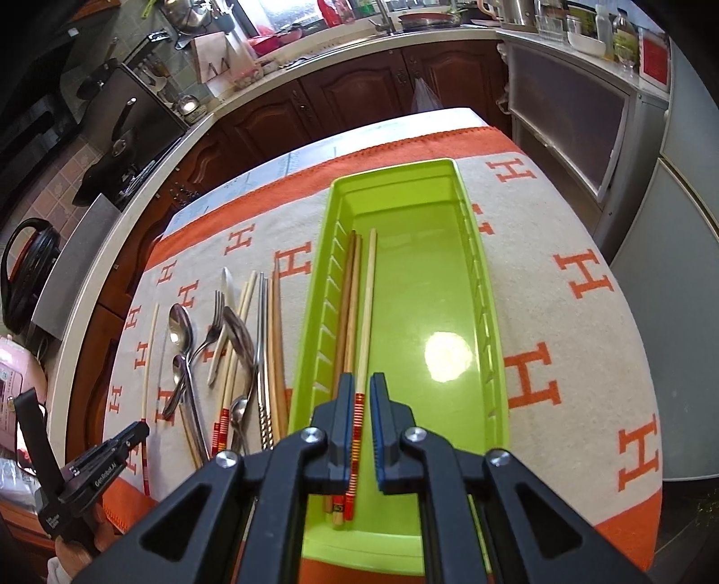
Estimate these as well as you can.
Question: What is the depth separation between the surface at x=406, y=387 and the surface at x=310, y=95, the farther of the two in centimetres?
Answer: 55.9 cm

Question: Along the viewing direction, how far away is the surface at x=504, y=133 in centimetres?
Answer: 83.4 cm

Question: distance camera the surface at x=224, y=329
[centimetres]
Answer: 25.8 cm

